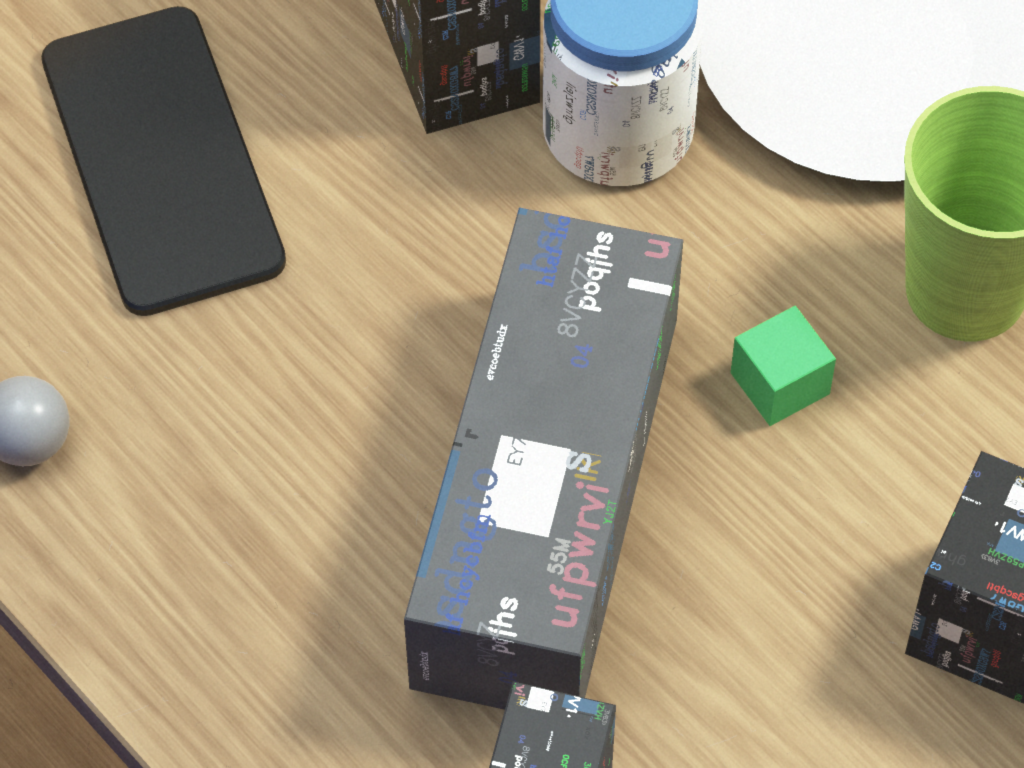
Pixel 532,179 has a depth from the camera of 1.4 m.
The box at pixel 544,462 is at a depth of 1.3 m.
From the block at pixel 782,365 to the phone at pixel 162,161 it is 0.3 m.
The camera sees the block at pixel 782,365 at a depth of 1.4 m.
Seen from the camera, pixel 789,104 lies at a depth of 1.5 m.
